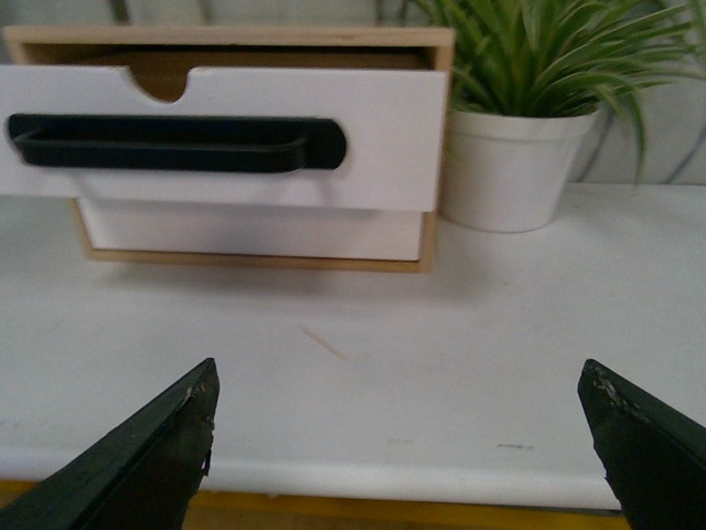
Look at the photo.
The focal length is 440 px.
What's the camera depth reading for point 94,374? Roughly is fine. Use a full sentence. The distance between the lens and point 94,374 is 287 mm.
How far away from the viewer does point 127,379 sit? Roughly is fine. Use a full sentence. The depth at point 127,379 is 282 mm.
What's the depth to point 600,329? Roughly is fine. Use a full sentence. In this image, the depth of point 600,329 is roughly 316 mm.
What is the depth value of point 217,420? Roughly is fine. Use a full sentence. The depth of point 217,420 is 256 mm.
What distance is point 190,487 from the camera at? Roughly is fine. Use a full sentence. Relative to the camera, point 190,487 sits at a depth of 87 mm.
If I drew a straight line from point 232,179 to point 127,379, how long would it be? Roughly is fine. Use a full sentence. The distance from point 232,179 to point 127,379 is 146 mm.
